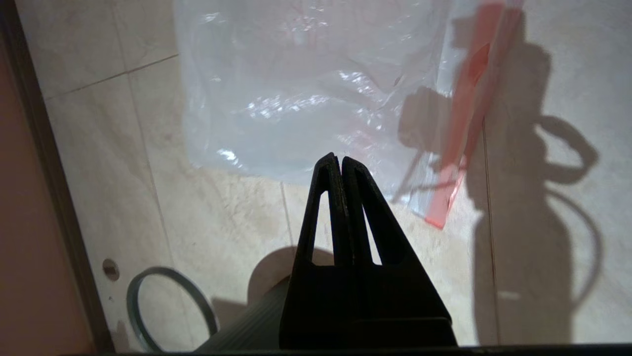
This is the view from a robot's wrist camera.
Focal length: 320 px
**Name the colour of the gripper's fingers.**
Black

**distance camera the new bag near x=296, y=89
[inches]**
16.9 inches

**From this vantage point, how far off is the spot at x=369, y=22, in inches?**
15.4 inches

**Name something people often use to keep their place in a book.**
A bookmark

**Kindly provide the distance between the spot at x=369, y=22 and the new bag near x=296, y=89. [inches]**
4.9 inches

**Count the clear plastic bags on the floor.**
There is one clear plastic bag.

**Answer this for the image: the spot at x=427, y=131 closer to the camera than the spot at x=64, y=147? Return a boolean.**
true

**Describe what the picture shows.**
A black gripper points down at a tiled floor where a clear plastic bag with a red strip along one edge lies, with a grey-green loop at the lower left and shadows on the right.

